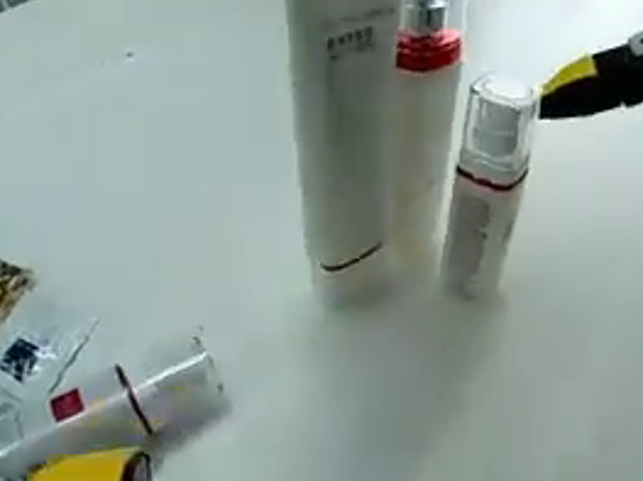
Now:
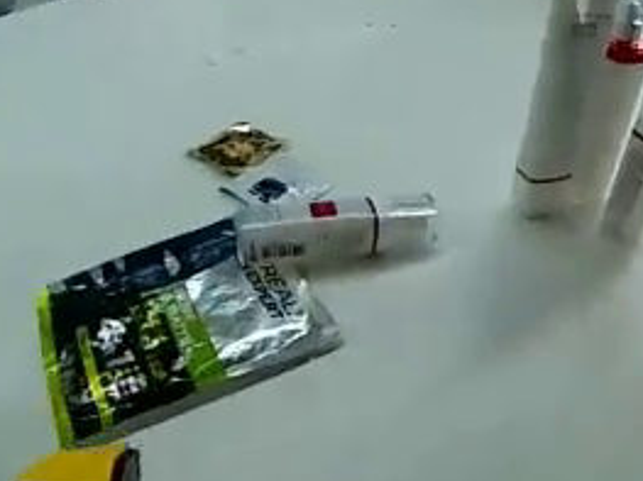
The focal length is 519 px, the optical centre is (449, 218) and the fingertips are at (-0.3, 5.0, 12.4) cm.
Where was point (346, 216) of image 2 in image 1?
[94, 409]
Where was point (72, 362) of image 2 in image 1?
out of view
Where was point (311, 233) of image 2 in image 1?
[63, 442]
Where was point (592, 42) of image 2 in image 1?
[370, 54]
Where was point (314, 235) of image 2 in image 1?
[67, 443]
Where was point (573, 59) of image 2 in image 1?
[341, 92]
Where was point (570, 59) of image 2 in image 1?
[338, 94]
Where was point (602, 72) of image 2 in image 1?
[395, 83]
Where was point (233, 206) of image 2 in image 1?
out of view
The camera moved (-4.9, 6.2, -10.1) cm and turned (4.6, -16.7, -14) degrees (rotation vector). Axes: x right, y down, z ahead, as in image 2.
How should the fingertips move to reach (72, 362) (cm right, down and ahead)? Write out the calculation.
In image 1: out of view, so can't triangulate
Depth ≈ 21.0 cm
Right of the camera ≈ -19.7 cm
Down from the camera ≈ 7.6 cm
Offset = (right, down, depth) - fingertips = (-19.7, 7.6, 21.0) - (-0.3, 5.0, 12.4) = (-19.4, 2.6, 8.6) cm
Between the fingers? no
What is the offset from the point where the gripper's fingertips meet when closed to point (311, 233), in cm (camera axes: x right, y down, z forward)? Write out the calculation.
In image 1: (63, 442)
Lens distortion: too large to triangulate
Depth ≈ 28.8 cm
Right of the camera ≈ -7.9 cm
Down from the camera ≈ 0.9 cm
Offset = (right, down, depth) - fingertips = (-7.9, 0.9, 28.8) - (-0.3, 5.0, 12.4) = (-7.6, -4.1, 16.4) cm
Between the fingers? no
